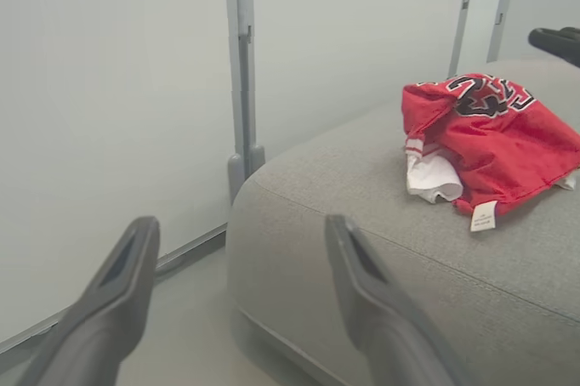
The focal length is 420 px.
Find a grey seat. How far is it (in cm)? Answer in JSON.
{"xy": [575, 297], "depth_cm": 35.6}
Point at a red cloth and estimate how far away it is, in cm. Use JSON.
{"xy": [514, 148], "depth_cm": 44.1}
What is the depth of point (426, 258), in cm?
42.7
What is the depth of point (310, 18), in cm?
95.2
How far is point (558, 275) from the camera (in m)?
0.372
